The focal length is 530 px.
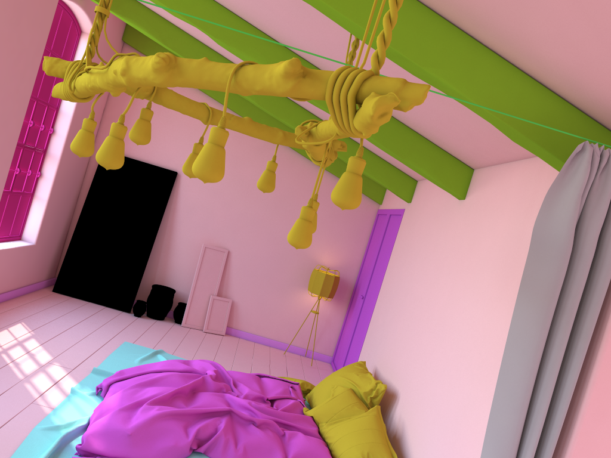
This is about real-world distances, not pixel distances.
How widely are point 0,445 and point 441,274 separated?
3.64m

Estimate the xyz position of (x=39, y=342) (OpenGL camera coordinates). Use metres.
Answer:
(-2.82, -1.14, -5.60)

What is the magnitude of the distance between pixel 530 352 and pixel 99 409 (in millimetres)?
3288

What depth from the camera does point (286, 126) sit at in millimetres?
8099

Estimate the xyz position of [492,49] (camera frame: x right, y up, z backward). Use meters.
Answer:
(0.93, 0.92, -2.63)

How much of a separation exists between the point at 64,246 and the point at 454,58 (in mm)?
7124

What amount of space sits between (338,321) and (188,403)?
4375 millimetres

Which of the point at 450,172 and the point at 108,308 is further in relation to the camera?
the point at 108,308

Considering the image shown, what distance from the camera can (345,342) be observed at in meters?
7.90

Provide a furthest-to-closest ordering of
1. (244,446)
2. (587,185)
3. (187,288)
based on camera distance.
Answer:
(187,288) > (244,446) > (587,185)

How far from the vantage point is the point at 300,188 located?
27.2ft

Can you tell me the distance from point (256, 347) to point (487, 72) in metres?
6.22

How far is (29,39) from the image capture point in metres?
5.42

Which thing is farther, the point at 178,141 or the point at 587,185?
the point at 178,141

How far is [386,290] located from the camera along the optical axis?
644 centimetres

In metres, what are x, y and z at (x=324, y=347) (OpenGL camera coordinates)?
(0.30, -1.79, -8.43)

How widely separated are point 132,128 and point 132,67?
0.72m

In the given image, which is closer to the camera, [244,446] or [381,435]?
[244,446]

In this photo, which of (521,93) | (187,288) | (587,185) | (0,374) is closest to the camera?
(587,185)

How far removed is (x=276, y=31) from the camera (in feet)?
14.2

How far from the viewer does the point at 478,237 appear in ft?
13.6

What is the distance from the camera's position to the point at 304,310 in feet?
27.5

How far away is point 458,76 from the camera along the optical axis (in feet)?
8.63
